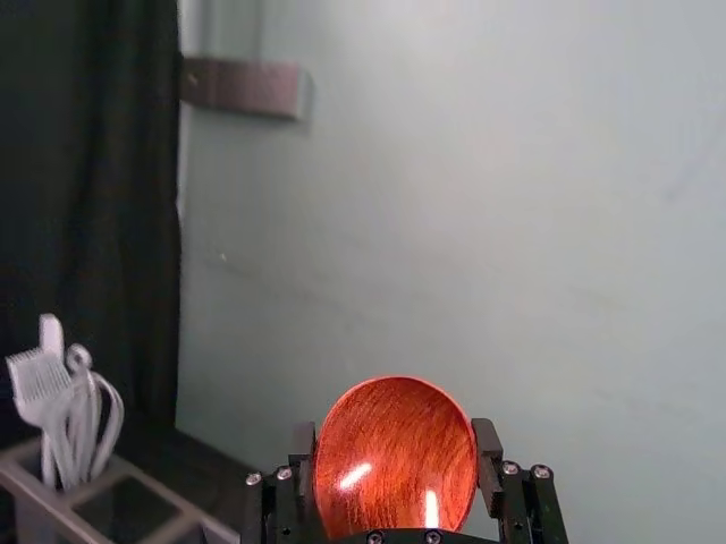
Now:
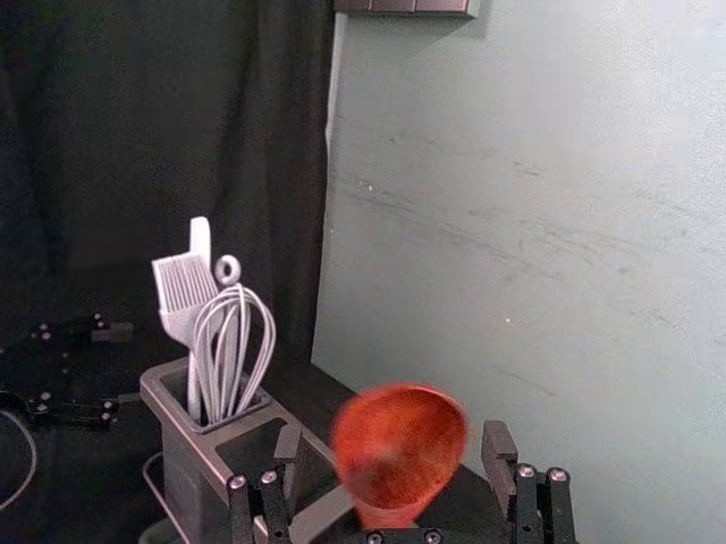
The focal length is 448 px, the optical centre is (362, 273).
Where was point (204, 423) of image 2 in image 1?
[60, 489]
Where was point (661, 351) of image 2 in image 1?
[461, 377]
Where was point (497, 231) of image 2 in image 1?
[333, 290]
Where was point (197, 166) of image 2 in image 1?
[43, 243]
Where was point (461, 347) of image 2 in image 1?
[313, 392]
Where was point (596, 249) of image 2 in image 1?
[407, 301]
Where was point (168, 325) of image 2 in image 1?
[24, 412]
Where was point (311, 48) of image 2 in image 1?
[159, 133]
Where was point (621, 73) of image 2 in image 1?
[408, 168]
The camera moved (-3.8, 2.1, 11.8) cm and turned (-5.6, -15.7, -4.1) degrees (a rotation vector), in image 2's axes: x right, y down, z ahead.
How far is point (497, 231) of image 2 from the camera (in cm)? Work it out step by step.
Same point in image 1: (333, 290)
Lens distortion: small
Without the rotation = (333, 290) rotated by (5.6, 15.7, 4.1) degrees = (458, 248)
Parallax in x = 458 - 497 = -39 px
Pixels from centre = 458 - 362 = 96 px
Depth = (focal length × move right - pixels from centre × move ahead) / parallax = (448 × (-3.8) - 96 × 11.8) / (-39) = (-1702.4 - 1132.8) / (-39) = -2835.2 / (-39) = 72.7 cm
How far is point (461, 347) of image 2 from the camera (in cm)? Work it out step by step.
Same point in image 1: (313, 392)
Lens distortion: small
Without the rotation = (313, 392) rotated by (5.6, 15.7, 4.1) degrees = (430, 347)
Parallax in x = 430 - 461 = -31 px
Pixels from centre = 430 - 362 = 68 px
Depth = (focal length × move right - pixels from centre × move ahead) / parallax = (448 × (-3.8) - 68 × 11.8) / (-31) = (-1702.4 - 802.4) / (-31) = -2504.8 / (-31) = 80.8 cm
